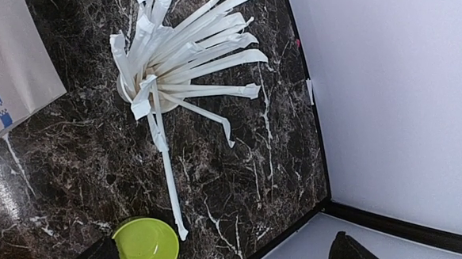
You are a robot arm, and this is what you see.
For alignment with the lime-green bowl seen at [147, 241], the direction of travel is left.
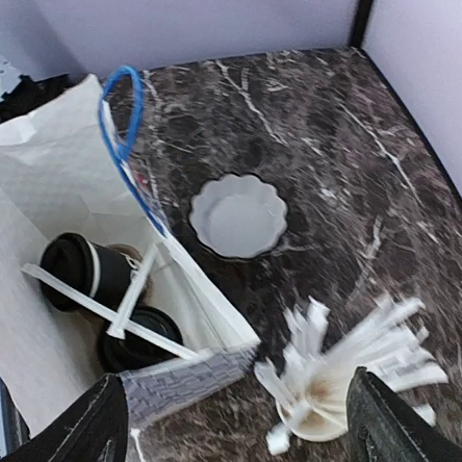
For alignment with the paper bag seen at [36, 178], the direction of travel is left.
